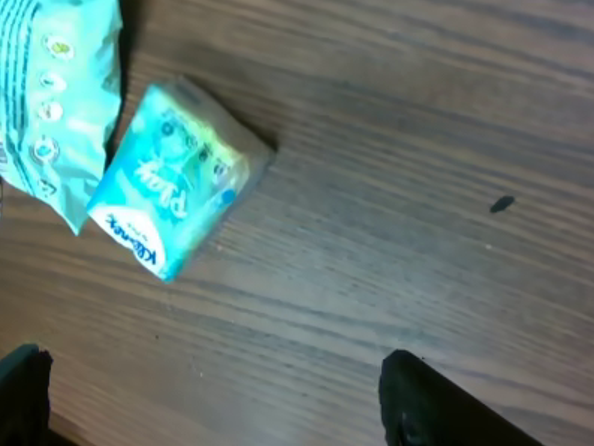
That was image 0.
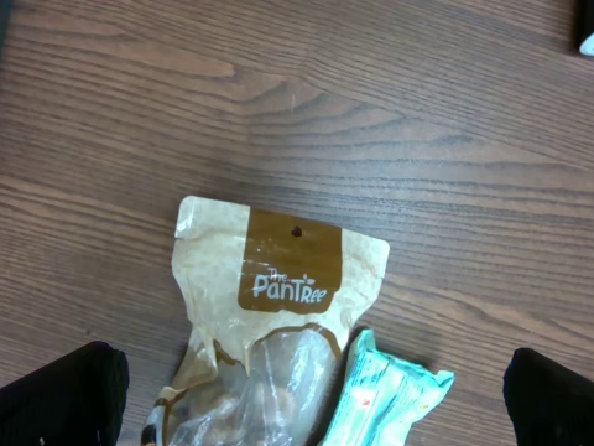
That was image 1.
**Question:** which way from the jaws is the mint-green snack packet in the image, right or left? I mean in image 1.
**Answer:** right

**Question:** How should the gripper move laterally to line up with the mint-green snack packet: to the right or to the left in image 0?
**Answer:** left

